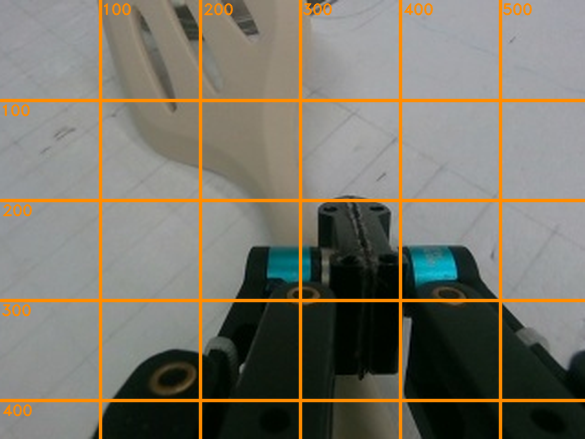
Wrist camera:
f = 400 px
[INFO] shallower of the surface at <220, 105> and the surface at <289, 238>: the surface at <289, 238>
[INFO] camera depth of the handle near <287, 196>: 124mm
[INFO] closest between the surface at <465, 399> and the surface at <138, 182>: the surface at <465, 399>
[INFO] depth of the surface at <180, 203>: 139mm
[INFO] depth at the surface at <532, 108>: 140mm
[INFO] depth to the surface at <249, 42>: 128mm
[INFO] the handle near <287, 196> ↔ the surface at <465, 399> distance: 83mm
